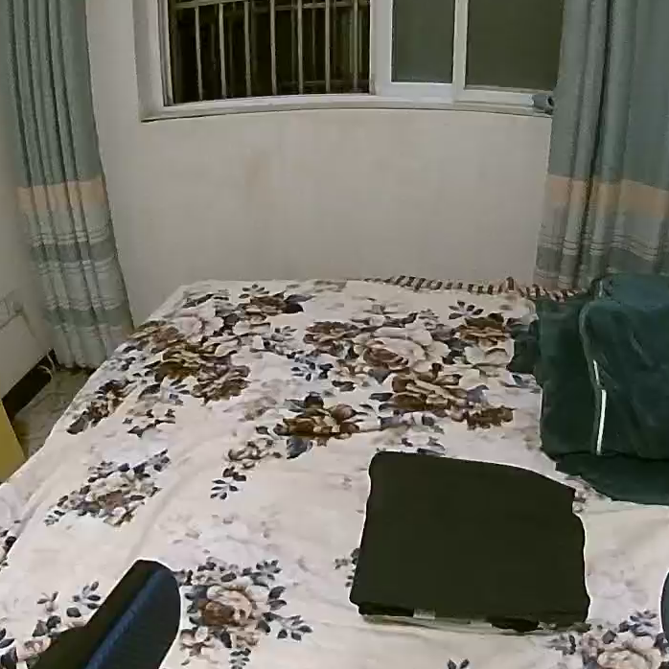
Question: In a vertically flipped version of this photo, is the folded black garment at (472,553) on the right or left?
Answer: right

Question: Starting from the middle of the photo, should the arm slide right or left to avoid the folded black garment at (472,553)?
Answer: left

